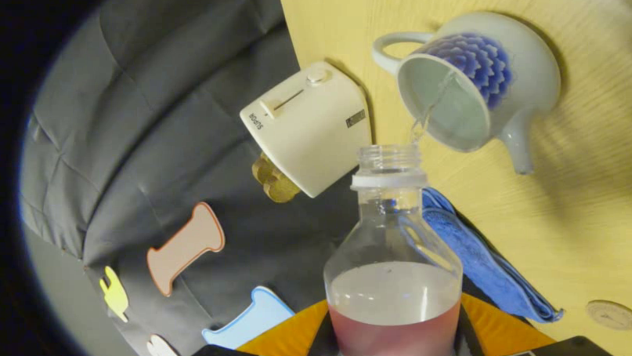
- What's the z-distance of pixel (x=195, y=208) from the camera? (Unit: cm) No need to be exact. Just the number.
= 61
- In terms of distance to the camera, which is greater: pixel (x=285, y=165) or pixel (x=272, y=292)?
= pixel (x=272, y=292)
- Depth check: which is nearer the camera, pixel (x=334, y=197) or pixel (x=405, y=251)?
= pixel (x=405, y=251)
